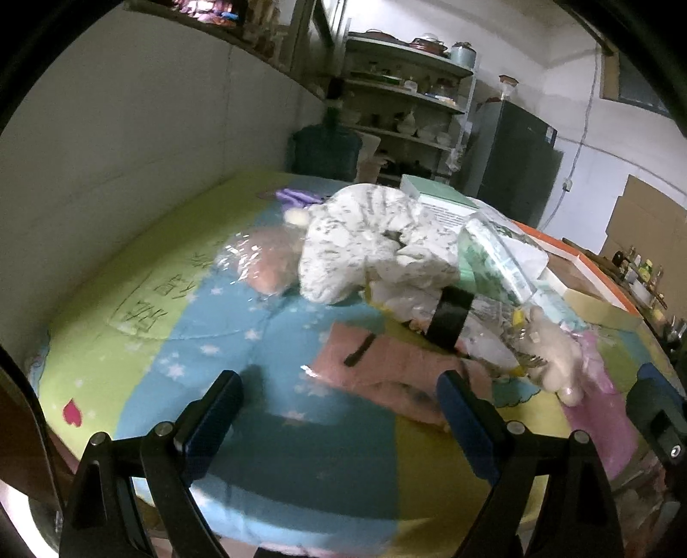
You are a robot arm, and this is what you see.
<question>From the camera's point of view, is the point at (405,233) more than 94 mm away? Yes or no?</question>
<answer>yes</answer>
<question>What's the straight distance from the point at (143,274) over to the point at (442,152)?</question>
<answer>The direct distance between the point at (143,274) and the point at (442,152) works out to 224.8 cm.</answer>
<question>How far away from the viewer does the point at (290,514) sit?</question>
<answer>The distance from the camera to the point at (290,514) is 7.2 cm.</answer>
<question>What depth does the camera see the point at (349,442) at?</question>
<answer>The estimated depth of the point at (349,442) from the camera is 10.1 cm.</answer>
